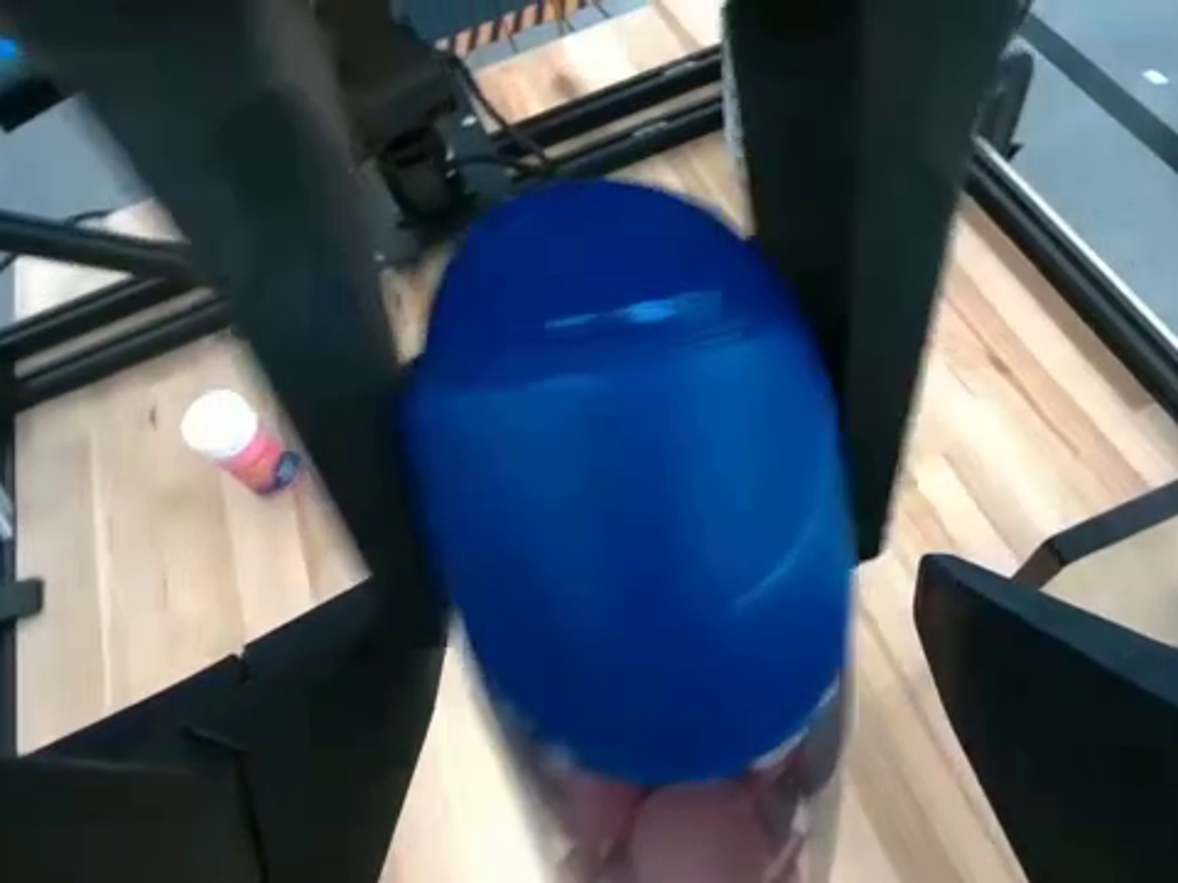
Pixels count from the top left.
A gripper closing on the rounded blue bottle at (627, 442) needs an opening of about 40 millimetres.
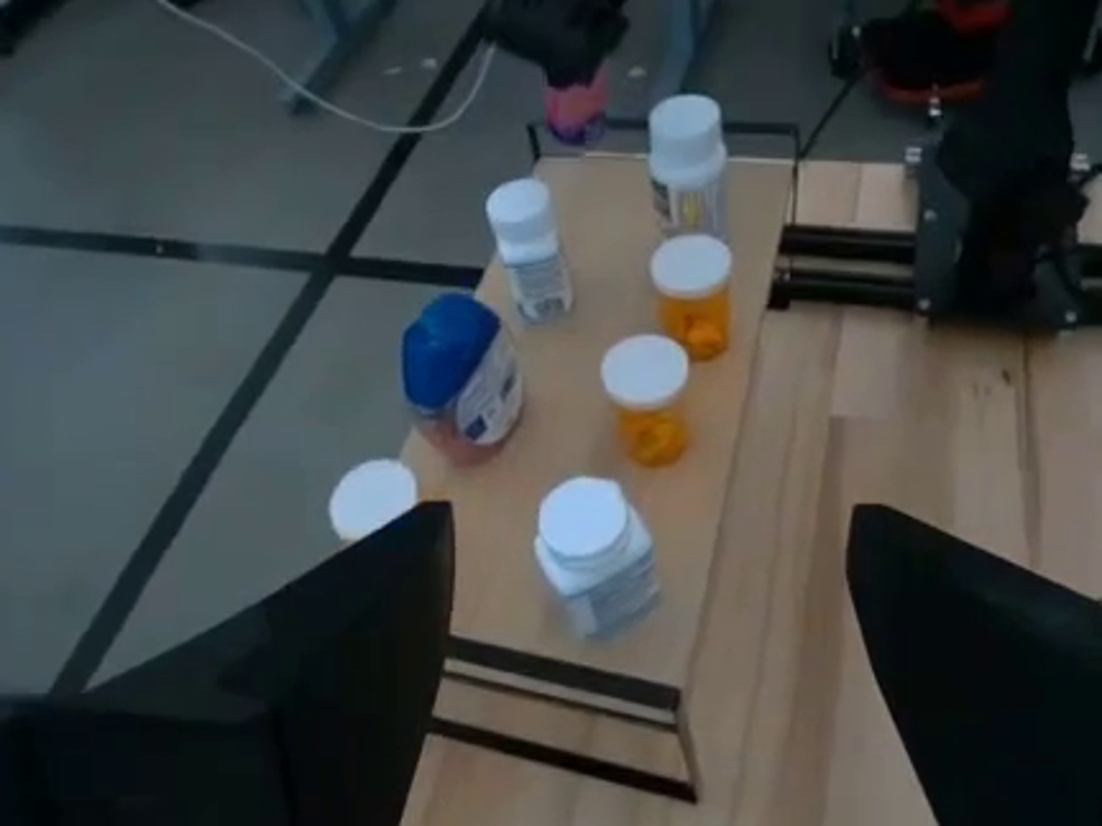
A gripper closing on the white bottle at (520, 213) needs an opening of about 37 millimetres.
